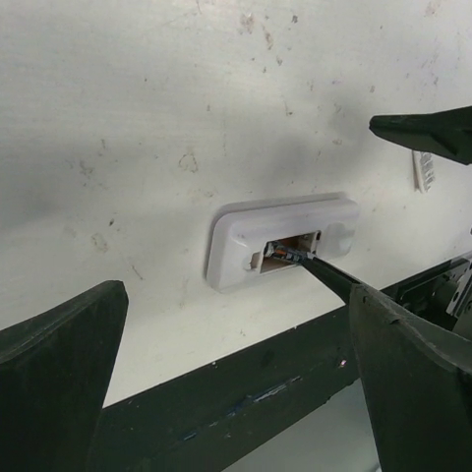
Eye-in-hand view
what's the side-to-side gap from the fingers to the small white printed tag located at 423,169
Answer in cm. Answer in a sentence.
Lining my fingers up with the small white printed tag located at 423,169 takes a sideways move of 16.0 cm right.
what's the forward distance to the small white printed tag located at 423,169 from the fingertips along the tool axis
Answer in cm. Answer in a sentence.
Ignoring sideways offset, the small white printed tag located at 423,169 is ahead of the fingertips along the gripper's pointing direction by 21.7 cm.
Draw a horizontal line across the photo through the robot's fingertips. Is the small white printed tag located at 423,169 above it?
Yes.
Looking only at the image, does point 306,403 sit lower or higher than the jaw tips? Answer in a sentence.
In the image, point 306,403 appears lower than the jaw tips.
